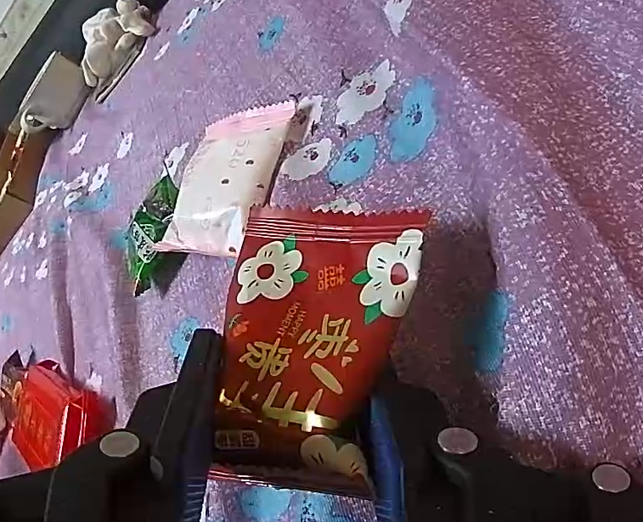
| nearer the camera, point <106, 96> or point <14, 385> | point <14, 385> |
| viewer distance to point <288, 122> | 194 millimeters |
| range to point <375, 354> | 103 millimeters |
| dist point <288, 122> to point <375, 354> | 118 millimeters |
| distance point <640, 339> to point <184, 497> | 83 millimeters |
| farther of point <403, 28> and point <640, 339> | point <403, 28> |
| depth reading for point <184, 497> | 76 millimeters |
